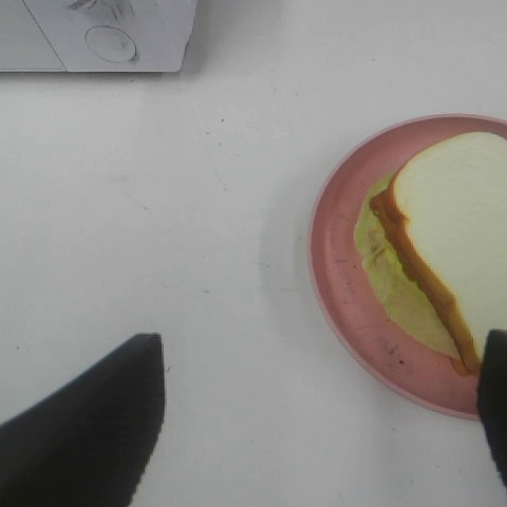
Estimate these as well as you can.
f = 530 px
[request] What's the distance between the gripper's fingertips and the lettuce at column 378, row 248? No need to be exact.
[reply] Approximately 0.22 m.
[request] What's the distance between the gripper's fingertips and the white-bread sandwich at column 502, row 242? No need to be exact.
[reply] Approximately 0.22 m.
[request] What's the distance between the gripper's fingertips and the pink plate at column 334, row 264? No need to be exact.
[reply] Approximately 0.23 m.
